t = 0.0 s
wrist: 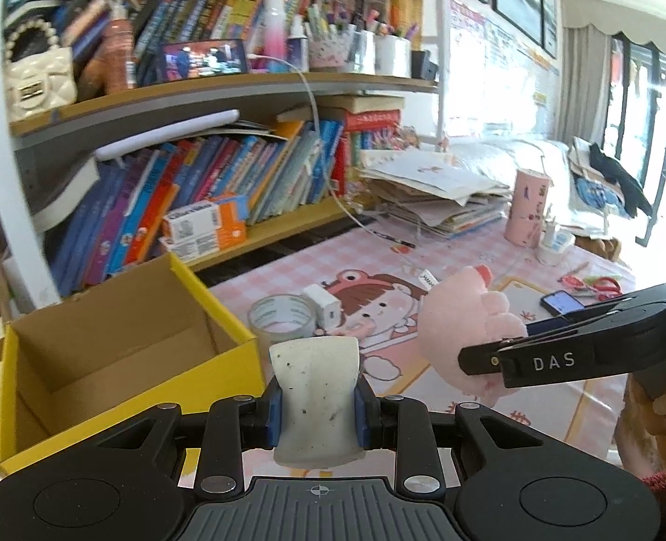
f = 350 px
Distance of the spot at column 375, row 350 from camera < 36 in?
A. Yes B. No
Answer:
A
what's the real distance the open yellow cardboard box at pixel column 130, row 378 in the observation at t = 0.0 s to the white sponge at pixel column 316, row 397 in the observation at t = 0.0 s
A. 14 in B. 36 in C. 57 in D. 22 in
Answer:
A
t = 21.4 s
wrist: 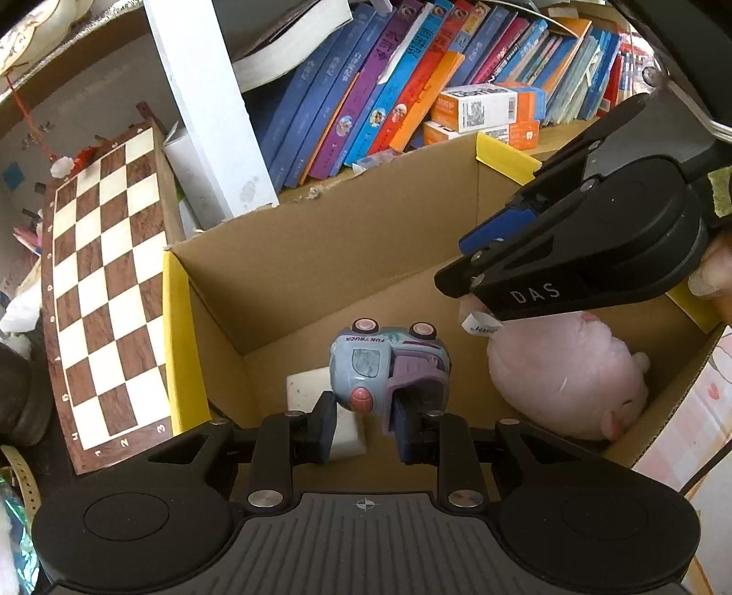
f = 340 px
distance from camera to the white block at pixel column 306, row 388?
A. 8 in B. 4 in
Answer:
A
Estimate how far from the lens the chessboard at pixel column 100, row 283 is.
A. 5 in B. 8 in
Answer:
B
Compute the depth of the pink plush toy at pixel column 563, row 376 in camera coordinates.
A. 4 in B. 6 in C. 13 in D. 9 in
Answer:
B
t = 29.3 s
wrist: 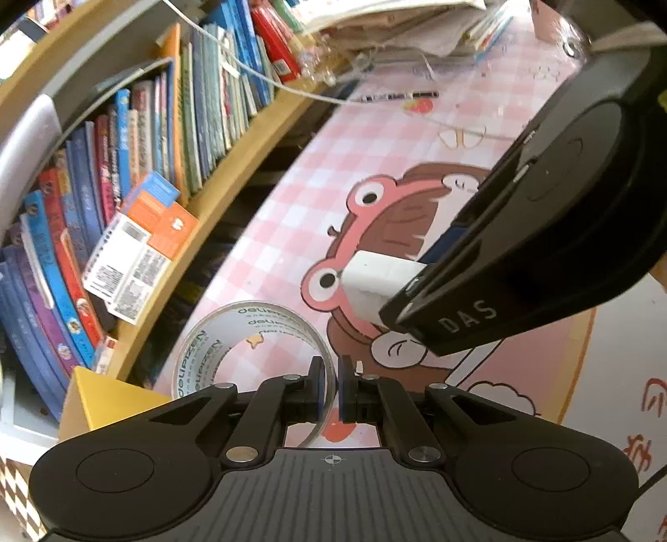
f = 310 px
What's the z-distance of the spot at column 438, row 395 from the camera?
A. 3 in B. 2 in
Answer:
A
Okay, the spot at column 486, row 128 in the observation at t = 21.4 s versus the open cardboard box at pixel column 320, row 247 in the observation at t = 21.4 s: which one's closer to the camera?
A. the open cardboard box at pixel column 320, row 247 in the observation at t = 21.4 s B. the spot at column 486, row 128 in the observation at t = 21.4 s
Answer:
A
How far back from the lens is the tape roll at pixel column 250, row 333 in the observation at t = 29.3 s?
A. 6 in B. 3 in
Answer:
A
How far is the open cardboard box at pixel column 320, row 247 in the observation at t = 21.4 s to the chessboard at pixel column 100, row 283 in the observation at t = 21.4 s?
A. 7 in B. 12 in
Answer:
A
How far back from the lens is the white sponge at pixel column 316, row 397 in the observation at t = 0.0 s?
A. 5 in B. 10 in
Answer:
A
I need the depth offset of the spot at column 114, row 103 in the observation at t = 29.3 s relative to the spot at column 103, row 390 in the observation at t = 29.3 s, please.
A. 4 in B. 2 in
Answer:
B
